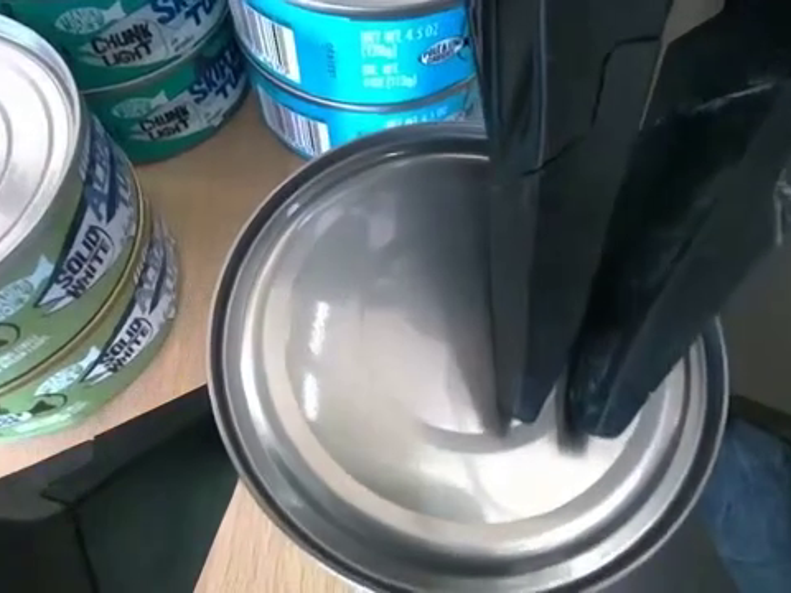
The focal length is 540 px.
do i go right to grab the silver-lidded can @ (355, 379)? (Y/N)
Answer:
N.
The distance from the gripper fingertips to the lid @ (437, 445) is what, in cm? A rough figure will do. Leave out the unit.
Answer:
1
